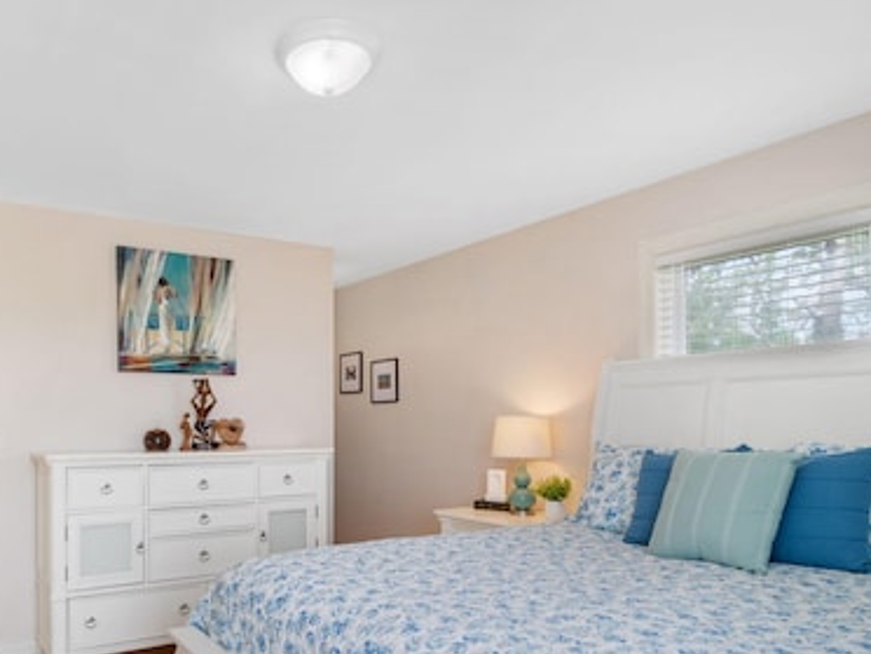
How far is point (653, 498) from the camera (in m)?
2.646
